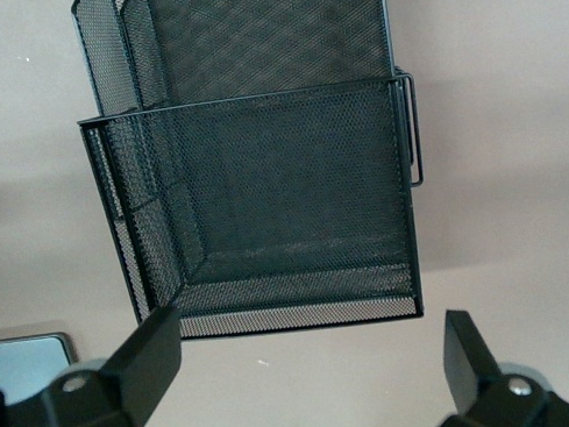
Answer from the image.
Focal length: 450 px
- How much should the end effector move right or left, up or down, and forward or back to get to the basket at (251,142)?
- Left 0.089 m / up 0.036 m / forward 0.335 m.
